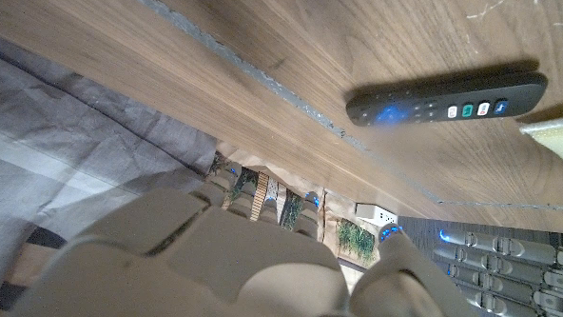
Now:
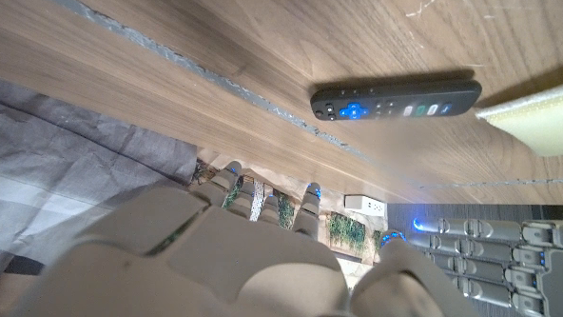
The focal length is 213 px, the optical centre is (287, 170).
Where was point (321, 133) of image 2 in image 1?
[347, 136]
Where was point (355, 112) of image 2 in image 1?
[392, 116]
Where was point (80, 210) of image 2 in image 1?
[101, 190]
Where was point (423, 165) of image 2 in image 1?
[447, 179]
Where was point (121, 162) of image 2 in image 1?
[143, 147]
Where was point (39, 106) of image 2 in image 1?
[73, 84]
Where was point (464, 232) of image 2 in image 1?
[493, 249]
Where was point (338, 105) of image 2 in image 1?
[374, 109]
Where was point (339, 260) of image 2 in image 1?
[346, 266]
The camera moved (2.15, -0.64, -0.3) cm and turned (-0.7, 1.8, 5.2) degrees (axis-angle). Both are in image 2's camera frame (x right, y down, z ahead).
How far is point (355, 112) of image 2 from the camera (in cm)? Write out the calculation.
In image 1: (392, 116)
Lens distortion: small
Corrected for the turn = (392, 116) rotated by (0.7, -1.8, -5.2) degrees = (379, 105)
Shift in x = 379 − 355 = 24 px
Pixels from centre = 379 − 287 = 92 px
Depth = (focal length × move right − pixels from centre × move ahead) / shift = (213 × 2.15 − 92 × (-0.3)) / 24 = (457.95 − (-27.6)) / 24 = 485.55 / 24 = 20.2 cm
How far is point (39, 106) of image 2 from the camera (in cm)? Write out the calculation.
In image 1: (73, 84)
Lens distortion: small, but non-square pixels can throw off triangulation
Depth ≈ 32.5 cm
